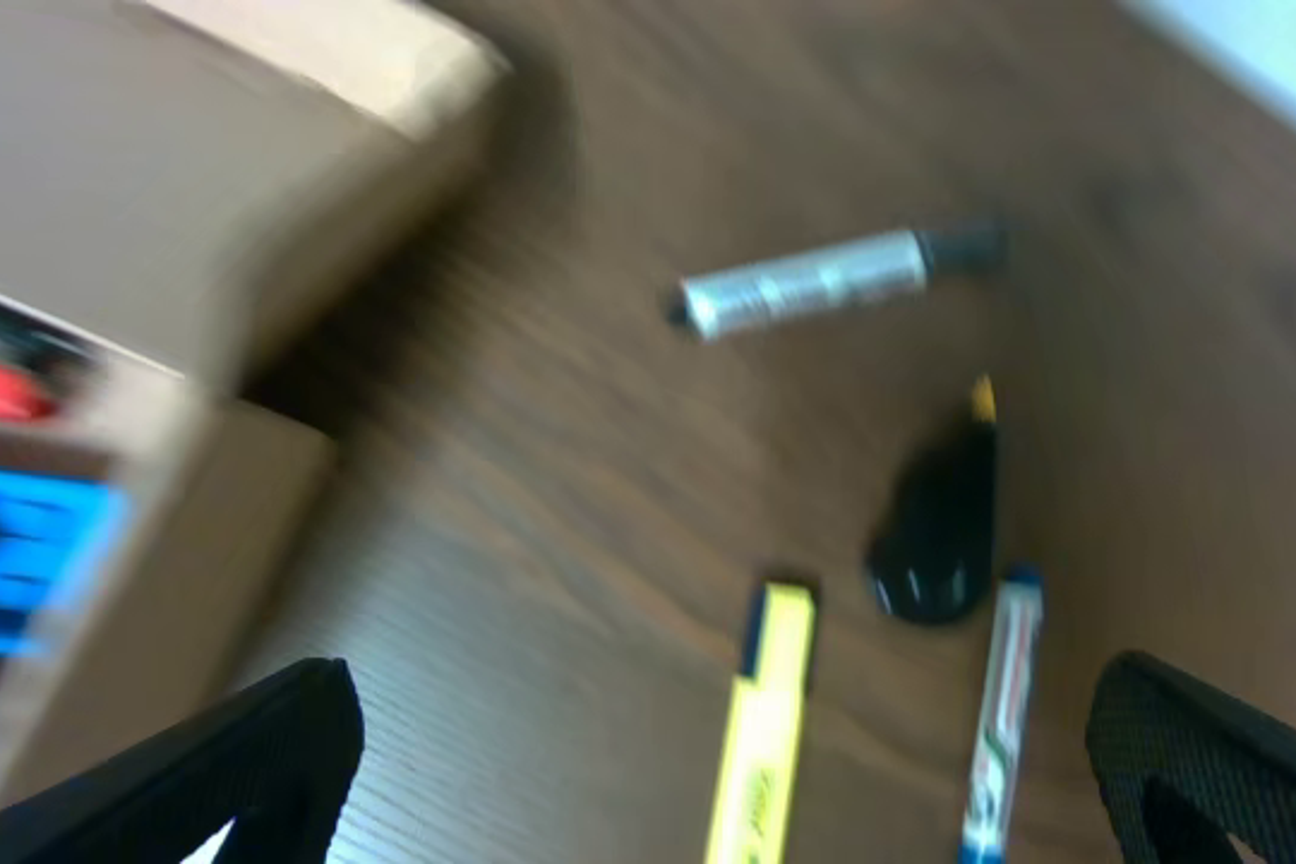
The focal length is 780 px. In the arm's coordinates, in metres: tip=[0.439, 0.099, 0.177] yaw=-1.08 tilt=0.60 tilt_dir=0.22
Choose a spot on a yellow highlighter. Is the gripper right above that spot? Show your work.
Yellow highlighter: at (757, 771)
Spot straight below the gripper: (621, 604)
Error right in the image: about 0.048 m
Error up in the image: about -0.057 m
Image right, in the arm's axes = (cos(yaw), sin(yaw)) = (cos(-1.08), sin(-1.08)) = (0.471, -0.882)
Image up, in the arm's axes = (-sin(yaw), cos(yaw)) = (0.882, 0.471)
Move = error right * image right + error up * image up = 0.048 * (0.471, -0.882) + (-0.057) * (0.882, 0.471) = (-0.028, -0.069) m
Goal = tip + move = (0.439, 0.099) + (-0.028, -0.069) = (0.411, 0.030) m
Distance to move = sqrt((-0.028)^2 + (-0.069)^2) = 0.074 m
Lined up (within 0.02 m)? 0.074 >= 0.02, so no
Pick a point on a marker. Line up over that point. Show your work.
Marker: at (1018, 603)
Spot straight below the gripper: (621, 604)
Error right in the image: about 0.146 m
Error up in the image: about 0.000 m
Image right, in the arm's axes = (cos(yaw), sin(yaw)) = (cos(-1.08), sin(-1.08)) = (0.471, -0.882)
Image up, in the arm's axes = (-sin(yaw), cos(yaw)) = (0.882, 0.471)
Move = error right * image right + error up * image up = 0.146 * (0.471, -0.882) + 0.000 * (0.882, 0.471) = (0.069, -0.129) m
Goal = tip + move = (0.439, 0.099) + (0.069, -0.129) = (0.508, -0.030) m
Distance to move = sqrt(0.069^2 + (-0.129)^2) = 0.146 m
Lined up before the move (within 0.02 m)? 0.146 >= 0.02, so no
